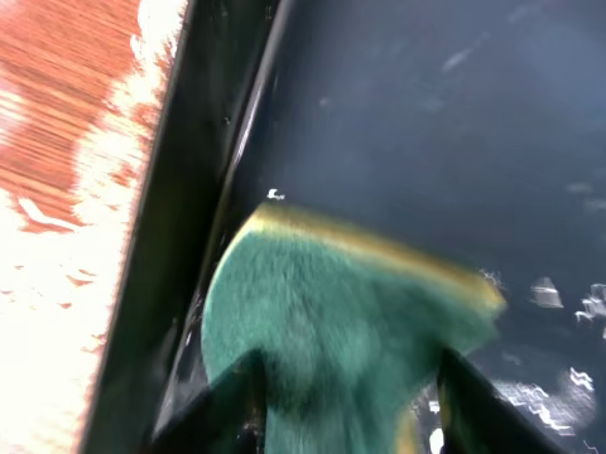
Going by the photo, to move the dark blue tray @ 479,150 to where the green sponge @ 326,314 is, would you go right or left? Left.
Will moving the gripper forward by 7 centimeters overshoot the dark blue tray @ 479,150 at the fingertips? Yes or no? Yes.
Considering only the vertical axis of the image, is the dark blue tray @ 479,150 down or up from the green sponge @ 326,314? Up.
